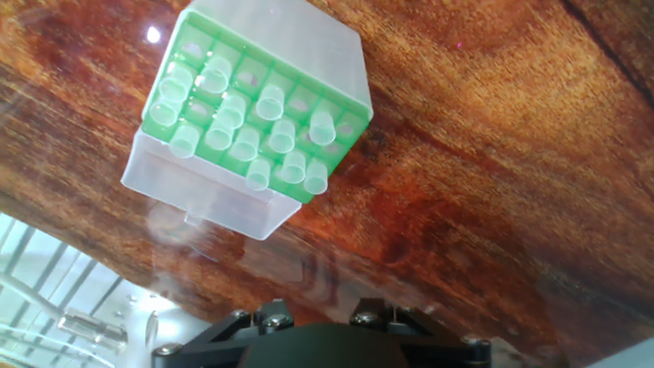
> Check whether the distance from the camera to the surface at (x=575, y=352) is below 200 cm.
Yes.
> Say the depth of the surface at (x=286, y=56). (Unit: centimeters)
27.1 cm.
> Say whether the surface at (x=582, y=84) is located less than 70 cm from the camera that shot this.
Yes.
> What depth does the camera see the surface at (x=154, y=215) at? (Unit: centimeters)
52.1 cm.
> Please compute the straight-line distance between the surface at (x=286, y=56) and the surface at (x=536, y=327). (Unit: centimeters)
55.8 cm.
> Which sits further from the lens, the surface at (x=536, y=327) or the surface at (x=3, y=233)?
The surface at (x=536, y=327).
